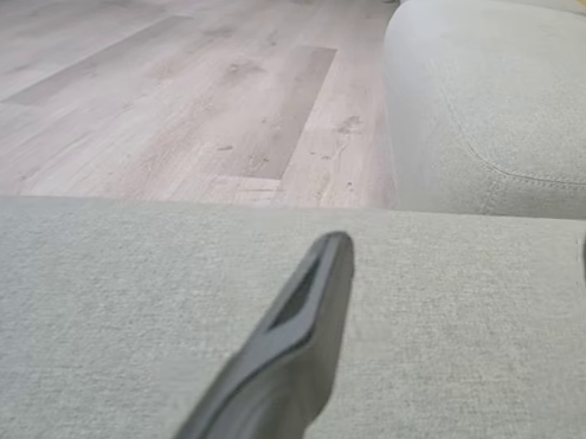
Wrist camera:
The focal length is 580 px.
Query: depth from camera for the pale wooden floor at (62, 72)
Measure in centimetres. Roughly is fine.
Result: 184 centimeters.
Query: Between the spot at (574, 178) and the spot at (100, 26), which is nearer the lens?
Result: The spot at (574, 178).
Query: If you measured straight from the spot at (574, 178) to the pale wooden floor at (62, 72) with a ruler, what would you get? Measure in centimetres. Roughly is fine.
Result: 164 centimeters.
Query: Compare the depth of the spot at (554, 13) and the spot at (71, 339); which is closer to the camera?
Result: The spot at (71, 339).
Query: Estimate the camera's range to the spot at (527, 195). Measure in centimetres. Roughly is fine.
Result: 52 centimeters.
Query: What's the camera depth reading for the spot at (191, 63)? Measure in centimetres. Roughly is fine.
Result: 199 centimeters.
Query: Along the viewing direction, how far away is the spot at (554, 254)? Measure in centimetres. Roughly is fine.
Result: 32 centimeters.
